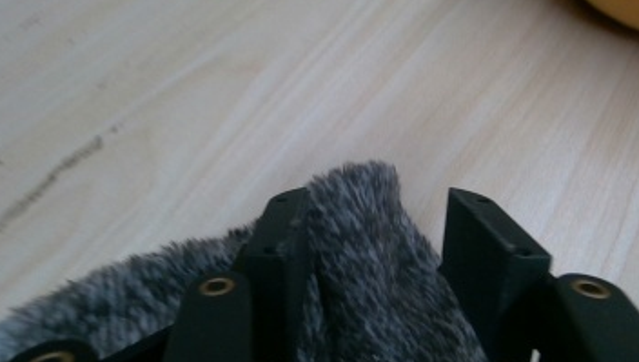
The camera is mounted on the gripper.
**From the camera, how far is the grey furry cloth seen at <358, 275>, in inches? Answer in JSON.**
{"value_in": 3.6}

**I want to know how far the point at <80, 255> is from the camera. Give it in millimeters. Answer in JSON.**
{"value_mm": 139}

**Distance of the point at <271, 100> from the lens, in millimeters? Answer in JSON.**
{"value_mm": 167}

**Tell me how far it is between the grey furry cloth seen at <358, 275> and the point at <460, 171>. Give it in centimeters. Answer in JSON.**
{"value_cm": 7.5}

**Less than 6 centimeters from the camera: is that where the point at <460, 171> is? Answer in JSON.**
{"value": false}

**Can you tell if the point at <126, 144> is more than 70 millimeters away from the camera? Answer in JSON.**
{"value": true}

